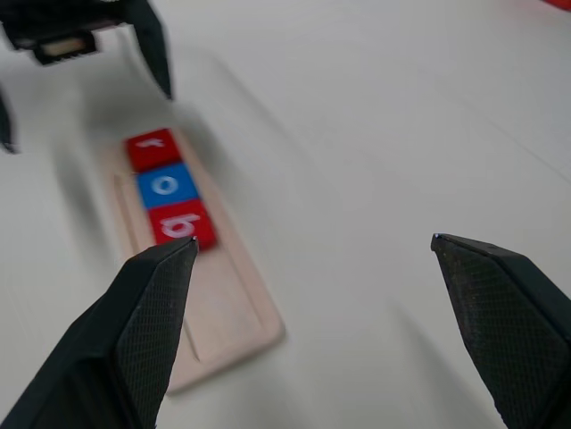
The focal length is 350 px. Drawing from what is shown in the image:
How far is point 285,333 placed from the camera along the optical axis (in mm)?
174

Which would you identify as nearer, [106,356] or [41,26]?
[106,356]

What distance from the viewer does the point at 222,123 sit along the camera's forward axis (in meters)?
0.267

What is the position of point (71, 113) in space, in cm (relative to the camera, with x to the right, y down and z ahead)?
(-16.2, -7.9, 26.8)

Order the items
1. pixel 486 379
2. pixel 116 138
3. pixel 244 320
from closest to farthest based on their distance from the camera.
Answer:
pixel 486 379, pixel 244 320, pixel 116 138

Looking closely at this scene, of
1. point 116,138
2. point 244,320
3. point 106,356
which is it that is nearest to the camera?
point 106,356

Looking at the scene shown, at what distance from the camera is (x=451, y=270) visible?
3.72 inches

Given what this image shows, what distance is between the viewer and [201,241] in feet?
0.625

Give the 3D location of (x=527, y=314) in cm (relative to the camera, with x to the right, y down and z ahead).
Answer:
(4.5, 1.8, 6.4)

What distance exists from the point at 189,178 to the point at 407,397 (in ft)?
0.538

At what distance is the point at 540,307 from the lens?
0.062 meters

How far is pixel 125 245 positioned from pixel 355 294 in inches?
5.13

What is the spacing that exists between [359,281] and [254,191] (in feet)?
0.285

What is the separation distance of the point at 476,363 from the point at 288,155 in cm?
19.0

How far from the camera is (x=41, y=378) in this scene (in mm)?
54

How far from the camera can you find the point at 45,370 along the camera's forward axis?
0.182ft

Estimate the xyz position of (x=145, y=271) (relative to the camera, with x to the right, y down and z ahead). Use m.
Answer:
(-0.028, 0.011, 0.072)

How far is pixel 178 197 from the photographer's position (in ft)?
0.682

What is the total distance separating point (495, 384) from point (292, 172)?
183 millimetres

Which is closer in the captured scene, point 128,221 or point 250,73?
point 128,221

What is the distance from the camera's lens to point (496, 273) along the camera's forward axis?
0.074 meters

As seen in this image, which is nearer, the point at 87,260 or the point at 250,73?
the point at 87,260

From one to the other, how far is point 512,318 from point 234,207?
17.2 cm
